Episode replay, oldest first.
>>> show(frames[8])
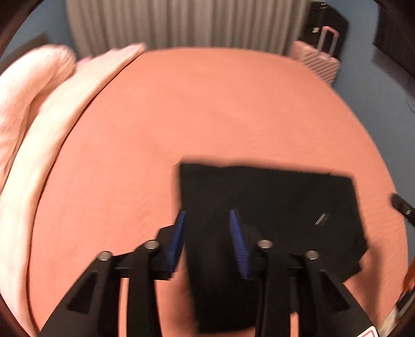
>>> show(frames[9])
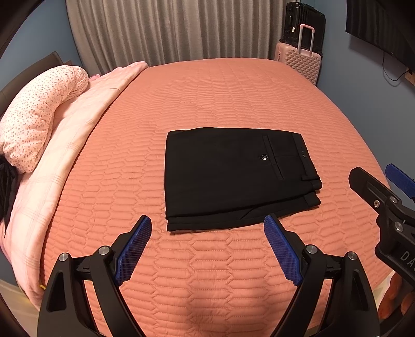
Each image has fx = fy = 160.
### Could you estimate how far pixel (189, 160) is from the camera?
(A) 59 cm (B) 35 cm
(B)

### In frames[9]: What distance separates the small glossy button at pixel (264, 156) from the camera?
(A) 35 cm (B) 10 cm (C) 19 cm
(A)

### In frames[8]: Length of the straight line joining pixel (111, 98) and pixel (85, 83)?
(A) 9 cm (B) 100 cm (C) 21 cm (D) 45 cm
(C)

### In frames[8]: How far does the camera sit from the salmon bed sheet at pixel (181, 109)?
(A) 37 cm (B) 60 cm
(A)

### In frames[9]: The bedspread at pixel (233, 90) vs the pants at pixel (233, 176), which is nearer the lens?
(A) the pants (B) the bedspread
(A)

